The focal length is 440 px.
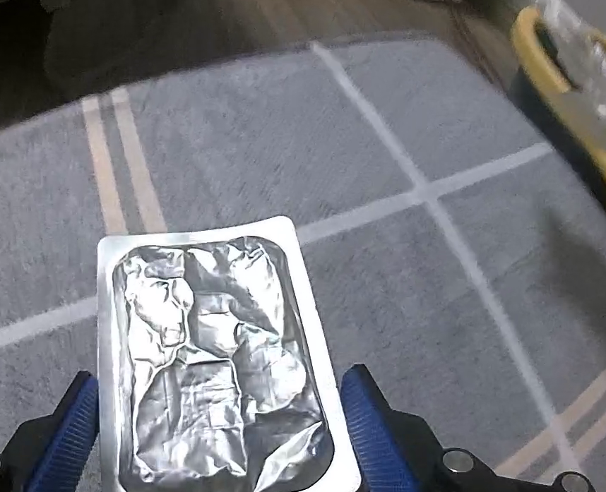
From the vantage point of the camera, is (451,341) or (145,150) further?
(145,150)

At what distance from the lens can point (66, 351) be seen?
5.11 inches

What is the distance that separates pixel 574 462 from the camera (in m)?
0.137

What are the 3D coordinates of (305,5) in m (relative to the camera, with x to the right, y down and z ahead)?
(0.022, -0.458, 0.742)

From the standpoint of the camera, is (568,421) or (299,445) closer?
(299,445)

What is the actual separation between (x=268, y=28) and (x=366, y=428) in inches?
27.87

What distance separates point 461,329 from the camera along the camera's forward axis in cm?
16.1

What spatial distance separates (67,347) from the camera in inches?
5.14

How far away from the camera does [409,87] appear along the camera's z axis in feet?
0.763

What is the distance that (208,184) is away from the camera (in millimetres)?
176

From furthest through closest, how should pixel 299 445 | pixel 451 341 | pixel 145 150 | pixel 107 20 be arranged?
pixel 107 20, pixel 145 150, pixel 451 341, pixel 299 445

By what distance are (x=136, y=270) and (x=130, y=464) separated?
6.0cm

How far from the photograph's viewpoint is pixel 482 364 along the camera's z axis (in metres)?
0.154

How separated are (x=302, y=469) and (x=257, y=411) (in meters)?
0.020

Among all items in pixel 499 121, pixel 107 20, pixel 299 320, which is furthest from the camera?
pixel 107 20

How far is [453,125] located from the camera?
0.221m

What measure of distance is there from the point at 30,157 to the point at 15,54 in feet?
1.945

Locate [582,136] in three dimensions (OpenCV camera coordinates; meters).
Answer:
(0.164, -0.063, 0.208)

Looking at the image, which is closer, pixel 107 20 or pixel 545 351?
pixel 545 351

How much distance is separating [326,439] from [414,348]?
0.191ft

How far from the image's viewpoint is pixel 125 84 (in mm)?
543

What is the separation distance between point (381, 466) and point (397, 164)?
0.145m

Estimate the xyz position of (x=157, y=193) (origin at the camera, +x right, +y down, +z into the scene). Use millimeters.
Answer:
(-58, -22, 169)
